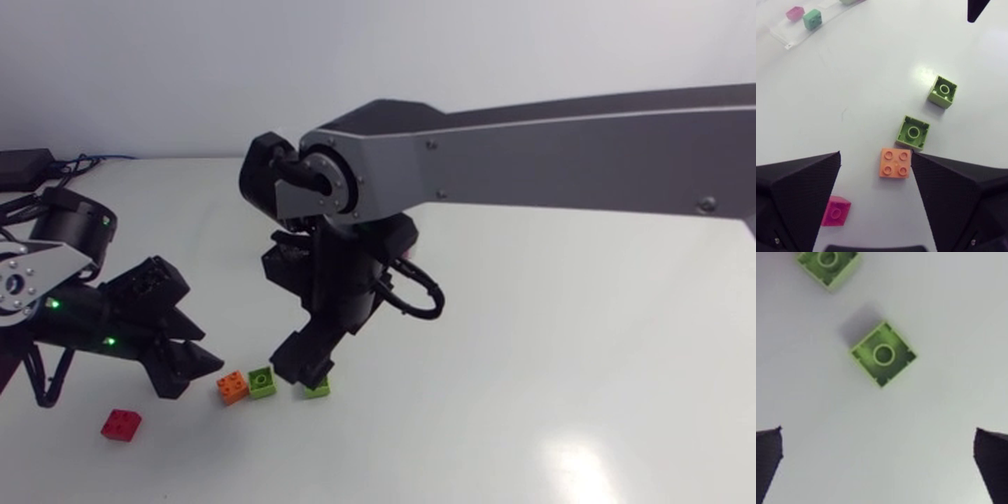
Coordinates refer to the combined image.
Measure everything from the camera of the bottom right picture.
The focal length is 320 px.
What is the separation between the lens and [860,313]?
21.4 centimetres

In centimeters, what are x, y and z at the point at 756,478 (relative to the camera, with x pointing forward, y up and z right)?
(8.2, -2.9, -3.6)

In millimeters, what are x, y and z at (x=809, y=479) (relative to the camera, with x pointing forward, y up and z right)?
(225, -77, -54)

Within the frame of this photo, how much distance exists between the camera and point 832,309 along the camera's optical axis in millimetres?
214

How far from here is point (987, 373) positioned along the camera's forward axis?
215 mm

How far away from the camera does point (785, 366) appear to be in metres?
0.22

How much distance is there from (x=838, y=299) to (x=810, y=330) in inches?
1.14

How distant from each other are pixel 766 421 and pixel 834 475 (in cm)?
6.4

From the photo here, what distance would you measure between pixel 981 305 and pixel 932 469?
0.12 metres

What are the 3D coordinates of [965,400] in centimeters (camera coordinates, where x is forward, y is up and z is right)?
(21.7, -1.7, 5.9)

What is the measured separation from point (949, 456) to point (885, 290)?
12.7 cm

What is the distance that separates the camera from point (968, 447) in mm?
219

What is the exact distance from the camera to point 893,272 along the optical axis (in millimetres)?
211

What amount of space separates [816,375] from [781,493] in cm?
9.8

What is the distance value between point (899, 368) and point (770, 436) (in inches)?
4.61

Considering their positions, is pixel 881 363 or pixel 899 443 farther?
pixel 899 443

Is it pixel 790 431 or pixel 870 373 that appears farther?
pixel 790 431

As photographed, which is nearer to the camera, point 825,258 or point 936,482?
point 825,258

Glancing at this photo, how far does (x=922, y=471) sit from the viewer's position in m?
0.22

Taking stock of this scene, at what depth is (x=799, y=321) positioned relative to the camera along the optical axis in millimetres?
216

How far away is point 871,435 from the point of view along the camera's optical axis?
0.22 m
